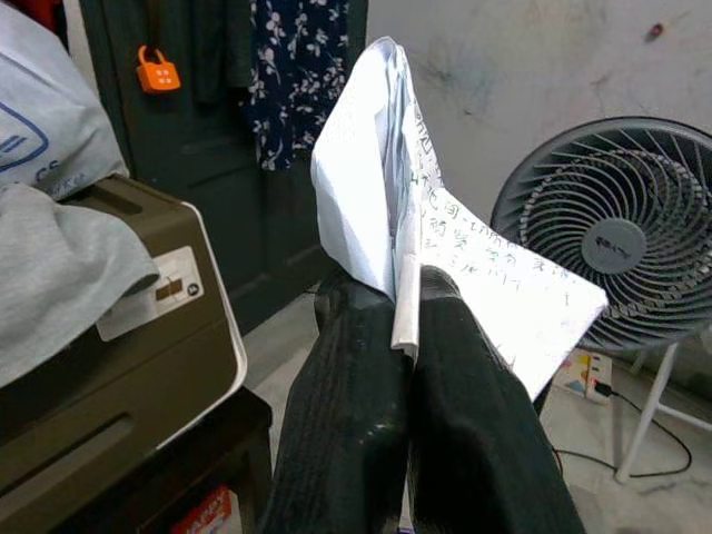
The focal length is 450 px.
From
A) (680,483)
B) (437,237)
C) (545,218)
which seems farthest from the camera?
(680,483)

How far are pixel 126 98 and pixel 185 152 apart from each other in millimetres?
160

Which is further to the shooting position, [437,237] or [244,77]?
[244,77]

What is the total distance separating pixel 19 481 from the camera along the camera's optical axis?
32.3 cm

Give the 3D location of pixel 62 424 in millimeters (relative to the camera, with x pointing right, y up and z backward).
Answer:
(-217, -118, -337)

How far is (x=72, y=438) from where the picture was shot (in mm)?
347

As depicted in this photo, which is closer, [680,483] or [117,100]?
[117,100]

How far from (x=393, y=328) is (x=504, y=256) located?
0.064 metres

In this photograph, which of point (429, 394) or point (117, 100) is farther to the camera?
point (117, 100)

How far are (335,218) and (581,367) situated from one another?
4.520 feet

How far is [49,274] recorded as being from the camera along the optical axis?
0.985 ft

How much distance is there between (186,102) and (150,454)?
0.719 m

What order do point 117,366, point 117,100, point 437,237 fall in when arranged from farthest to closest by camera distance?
point 117,100 → point 117,366 → point 437,237

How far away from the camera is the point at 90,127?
451 mm

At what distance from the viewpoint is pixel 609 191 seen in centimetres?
47.6

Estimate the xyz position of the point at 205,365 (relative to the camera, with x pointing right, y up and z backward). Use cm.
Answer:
(-14.6, -9.8, -44.2)

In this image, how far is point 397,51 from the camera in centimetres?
11.9

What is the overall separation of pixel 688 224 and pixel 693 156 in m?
0.067

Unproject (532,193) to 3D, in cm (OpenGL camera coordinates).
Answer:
(20.0, 8.2, -50.8)

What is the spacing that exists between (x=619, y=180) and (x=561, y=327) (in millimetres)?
438

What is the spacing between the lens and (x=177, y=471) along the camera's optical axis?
48.4 centimetres

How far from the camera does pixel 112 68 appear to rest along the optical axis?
0.768 m

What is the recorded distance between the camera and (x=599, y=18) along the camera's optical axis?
1031 millimetres
